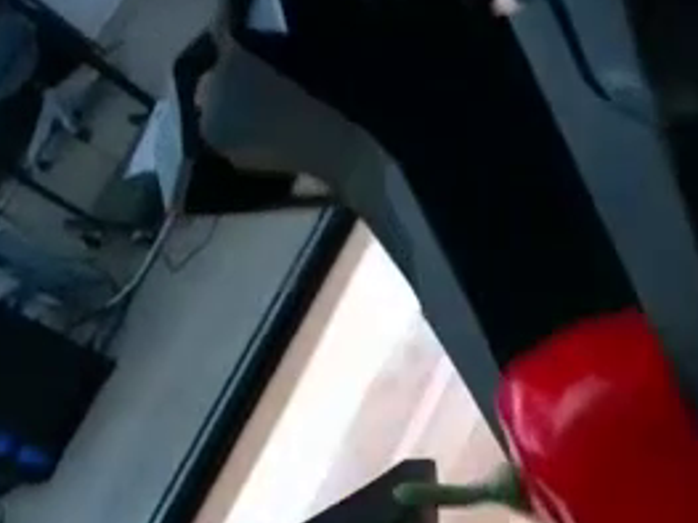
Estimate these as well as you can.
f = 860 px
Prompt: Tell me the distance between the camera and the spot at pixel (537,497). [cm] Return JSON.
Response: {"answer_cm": 9.2}

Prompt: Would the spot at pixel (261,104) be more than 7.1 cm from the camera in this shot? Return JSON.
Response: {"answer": true}

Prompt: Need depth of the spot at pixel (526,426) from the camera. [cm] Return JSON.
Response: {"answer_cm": 9.2}

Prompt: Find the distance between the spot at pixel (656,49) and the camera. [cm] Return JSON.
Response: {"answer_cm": 7.0}

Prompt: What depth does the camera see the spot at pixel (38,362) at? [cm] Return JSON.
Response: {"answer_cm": 345.3}

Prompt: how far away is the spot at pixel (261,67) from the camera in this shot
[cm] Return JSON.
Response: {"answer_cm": 12.4}

